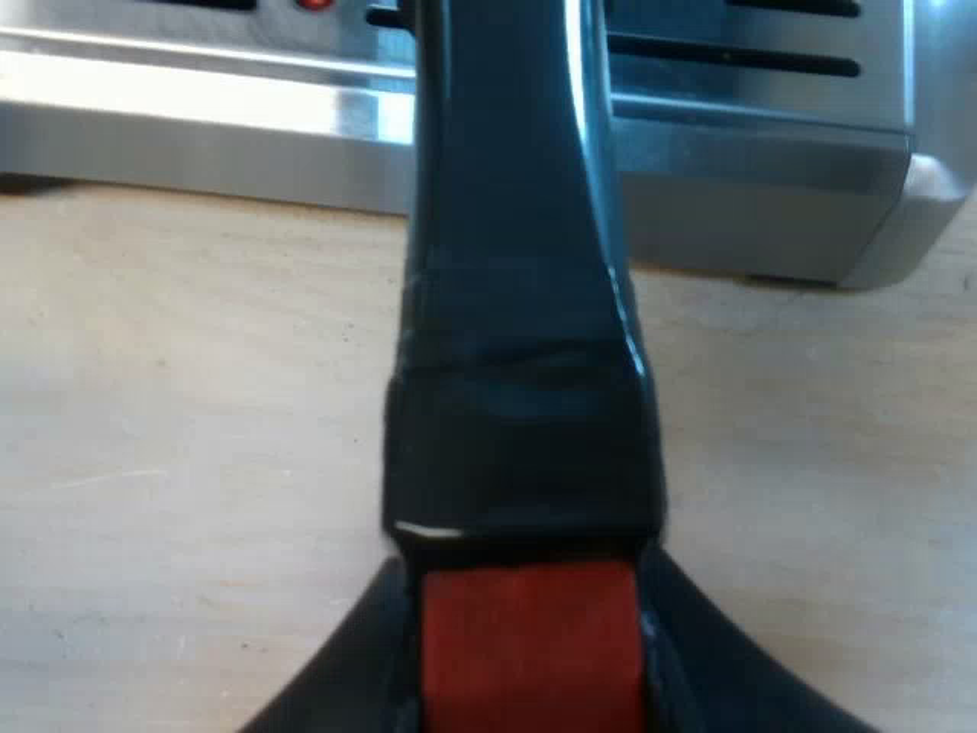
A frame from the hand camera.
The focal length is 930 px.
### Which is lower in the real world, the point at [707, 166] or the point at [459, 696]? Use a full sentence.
Of the point at [707, 166] and the point at [459, 696], the point at [707, 166] is lower.

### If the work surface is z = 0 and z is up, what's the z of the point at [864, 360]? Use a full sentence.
The point at [864, 360] is 0.0 centimetres above the work surface.

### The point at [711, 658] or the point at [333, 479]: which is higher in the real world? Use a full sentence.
The one that's higher is the point at [711, 658].

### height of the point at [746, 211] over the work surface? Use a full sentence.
The point at [746, 211] is 4.8 centimetres above the work surface.

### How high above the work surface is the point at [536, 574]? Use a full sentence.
Relative to the work surface, the height of the point at [536, 574] is 16.7 centimetres.

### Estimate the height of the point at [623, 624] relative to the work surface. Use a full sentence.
Relative to the work surface, the height of the point at [623, 624] is 16.7 centimetres.

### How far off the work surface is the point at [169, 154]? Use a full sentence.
The point at [169, 154] is 4.5 centimetres above the work surface.

